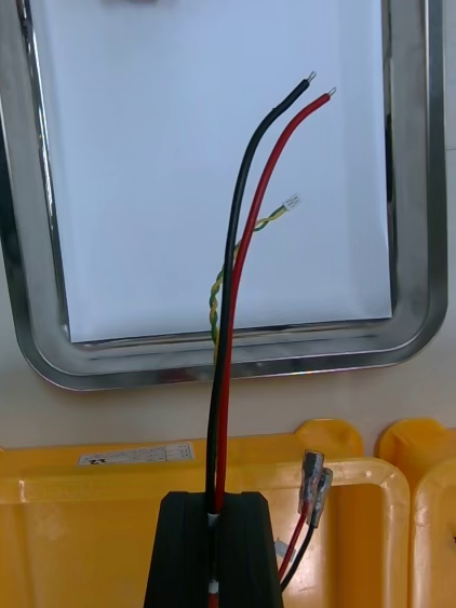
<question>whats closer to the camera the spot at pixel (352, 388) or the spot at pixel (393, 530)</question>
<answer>the spot at pixel (393, 530)</answer>
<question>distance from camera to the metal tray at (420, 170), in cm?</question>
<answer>24.9 cm</answer>
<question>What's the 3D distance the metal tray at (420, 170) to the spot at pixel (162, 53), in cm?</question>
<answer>16.8 cm</answer>
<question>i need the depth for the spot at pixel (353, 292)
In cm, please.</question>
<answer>28.2 cm</answer>
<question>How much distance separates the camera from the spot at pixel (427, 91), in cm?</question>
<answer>23.7 cm</answer>
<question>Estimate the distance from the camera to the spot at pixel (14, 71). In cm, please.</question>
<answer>23.8 cm</answer>
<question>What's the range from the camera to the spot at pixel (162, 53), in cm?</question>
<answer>25.2 cm</answer>
